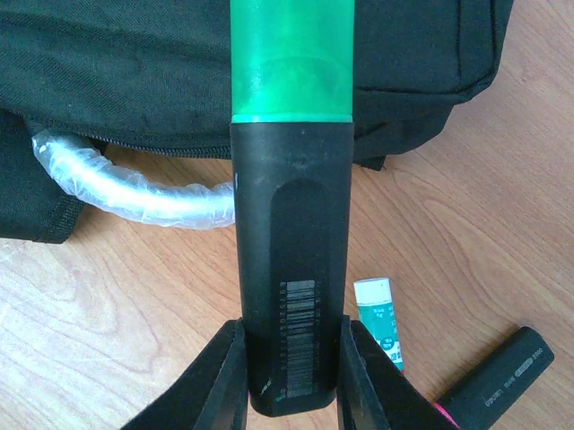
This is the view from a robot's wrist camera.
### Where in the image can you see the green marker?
(x=291, y=206)

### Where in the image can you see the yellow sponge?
This photo doesn't show any yellow sponge.

